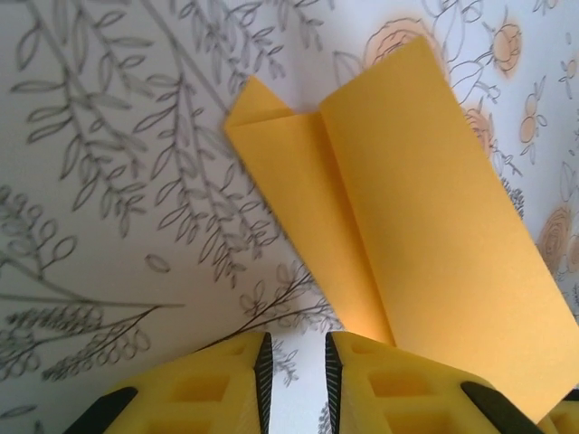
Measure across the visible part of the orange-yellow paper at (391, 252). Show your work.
Actual span ≈ 5.3 cm
Edge pixels: (323, 289), (504, 192)
Span in pixels = √((504 - 323)² + (289 - 192)²) = 205 px
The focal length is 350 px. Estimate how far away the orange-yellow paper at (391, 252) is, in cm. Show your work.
Depth = focal length · actual span / span in pixels = 350 · 5.3 / 205 = 9.0 cm
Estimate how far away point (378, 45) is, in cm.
9.6
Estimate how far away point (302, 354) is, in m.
0.104
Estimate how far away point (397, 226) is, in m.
0.090
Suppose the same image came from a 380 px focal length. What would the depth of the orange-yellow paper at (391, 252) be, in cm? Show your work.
Depth = focal length · actual span / span in pixels = 380 · 5.3 / 205 = 9.8 cm
